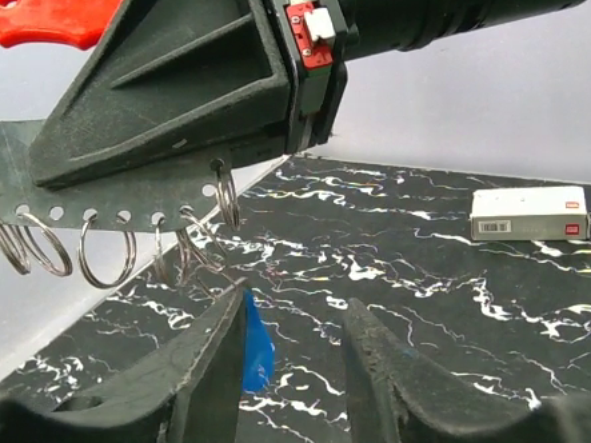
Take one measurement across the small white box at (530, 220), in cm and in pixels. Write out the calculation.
Real size ~ 5.7 cm
Edges: (530, 188), (530, 239)
Size in pixels = 239 - 188 = 51 px
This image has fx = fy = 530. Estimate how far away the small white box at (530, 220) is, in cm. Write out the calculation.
Distance = focal length * real size / size in pixels = 530 * 5.7 / 51 = 59.2 cm
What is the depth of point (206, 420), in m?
0.094
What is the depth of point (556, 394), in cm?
39.7
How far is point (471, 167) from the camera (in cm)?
75.2
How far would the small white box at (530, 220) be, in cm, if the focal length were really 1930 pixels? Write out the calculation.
Distance = focal length * real size / size in pixels = 1930 * 5.7 / 51 = 215.7 cm
